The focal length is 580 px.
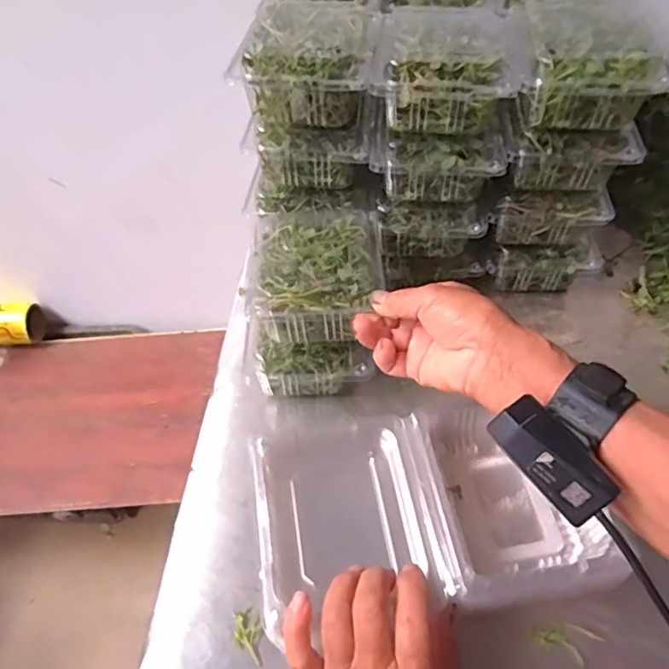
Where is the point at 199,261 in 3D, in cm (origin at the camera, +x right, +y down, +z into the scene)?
(-28.3, -15.3, 122.3)

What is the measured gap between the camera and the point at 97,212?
1.195 meters

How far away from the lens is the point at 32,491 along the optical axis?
3.414 ft

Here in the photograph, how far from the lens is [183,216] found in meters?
1.169

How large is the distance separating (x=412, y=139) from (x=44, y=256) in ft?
3.394

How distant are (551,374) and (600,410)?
0.034m

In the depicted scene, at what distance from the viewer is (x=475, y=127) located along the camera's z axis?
1.578 feet

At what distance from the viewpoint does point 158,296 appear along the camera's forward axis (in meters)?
1.283

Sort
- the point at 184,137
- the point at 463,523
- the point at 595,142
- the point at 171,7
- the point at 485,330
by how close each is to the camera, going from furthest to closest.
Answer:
the point at 184,137, the point at 171,7, the point at 595,142, the point at 463,523, the point at 485,330

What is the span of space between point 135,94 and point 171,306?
45.1 cm

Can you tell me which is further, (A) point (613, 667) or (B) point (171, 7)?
(B) point (171, 7)

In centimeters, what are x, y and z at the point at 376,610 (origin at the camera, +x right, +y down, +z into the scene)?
(2.4, 15.5, 32.8)

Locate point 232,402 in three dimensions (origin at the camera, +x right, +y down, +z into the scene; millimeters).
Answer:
(-95, 63, 545)

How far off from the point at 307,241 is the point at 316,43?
15.5 centimetres

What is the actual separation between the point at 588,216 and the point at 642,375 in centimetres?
15.5

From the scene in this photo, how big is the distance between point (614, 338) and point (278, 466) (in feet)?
1.187

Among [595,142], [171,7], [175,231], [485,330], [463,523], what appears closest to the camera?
[485,330]

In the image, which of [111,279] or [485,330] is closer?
[485,330]

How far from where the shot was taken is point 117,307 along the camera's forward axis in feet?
4.299

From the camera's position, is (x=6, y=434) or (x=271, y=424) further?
(x=6, y=434)

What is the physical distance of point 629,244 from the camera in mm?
664

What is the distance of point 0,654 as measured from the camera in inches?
45.08

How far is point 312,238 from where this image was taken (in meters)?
0.504
